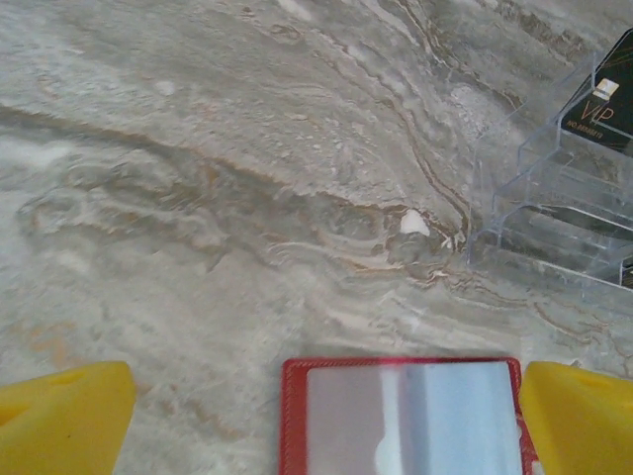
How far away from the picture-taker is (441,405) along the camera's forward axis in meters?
0.231

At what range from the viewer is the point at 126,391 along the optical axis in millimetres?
91

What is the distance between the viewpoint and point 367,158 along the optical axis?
26.4cm

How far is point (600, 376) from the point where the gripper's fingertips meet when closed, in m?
0.059

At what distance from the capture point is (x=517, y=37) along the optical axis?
0.340 meters

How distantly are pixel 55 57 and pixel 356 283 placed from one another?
0.221 meters

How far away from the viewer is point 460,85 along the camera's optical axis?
306 millimetres

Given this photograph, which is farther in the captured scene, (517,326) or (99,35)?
(517,326)

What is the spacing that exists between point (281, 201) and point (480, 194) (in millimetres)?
148

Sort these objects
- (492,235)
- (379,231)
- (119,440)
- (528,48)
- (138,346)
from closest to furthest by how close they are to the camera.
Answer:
1. (119,440)
2. (138,346)
3. (379,231)
4. (492,235)
5. (528,48)

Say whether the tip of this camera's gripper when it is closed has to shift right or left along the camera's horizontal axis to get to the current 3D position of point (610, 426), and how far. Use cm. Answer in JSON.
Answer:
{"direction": "right", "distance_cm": 4.8}

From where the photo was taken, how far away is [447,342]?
0.808 ft

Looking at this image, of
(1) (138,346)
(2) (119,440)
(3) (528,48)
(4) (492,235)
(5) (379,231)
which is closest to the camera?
(2) (119,440)

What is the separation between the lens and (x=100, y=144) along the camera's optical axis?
0.217 m

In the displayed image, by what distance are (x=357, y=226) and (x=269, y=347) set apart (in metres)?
0.092

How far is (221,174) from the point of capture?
0.763 ft

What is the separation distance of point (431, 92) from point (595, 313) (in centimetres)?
20.6

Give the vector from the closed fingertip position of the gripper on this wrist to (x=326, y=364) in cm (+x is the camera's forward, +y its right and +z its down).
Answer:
(12.6, 0.2, 3.6)

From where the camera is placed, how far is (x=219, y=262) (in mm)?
219

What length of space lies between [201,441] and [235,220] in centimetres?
11.9

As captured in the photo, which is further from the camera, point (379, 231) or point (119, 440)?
point (379, 231)

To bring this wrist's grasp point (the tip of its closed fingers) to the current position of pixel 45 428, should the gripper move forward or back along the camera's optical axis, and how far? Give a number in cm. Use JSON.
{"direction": "back", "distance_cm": 2.7}

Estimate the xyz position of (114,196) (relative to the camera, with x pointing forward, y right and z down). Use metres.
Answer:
(0.212, -0.114, -0.023)

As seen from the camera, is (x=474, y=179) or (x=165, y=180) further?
(x=474, y=179)

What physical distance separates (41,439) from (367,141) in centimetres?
24.0

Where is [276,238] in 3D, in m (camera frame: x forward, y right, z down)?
(0.232, -0.027, 0.001)

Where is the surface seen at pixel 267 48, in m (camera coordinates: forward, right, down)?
(0.264, -0.037, -0.129)
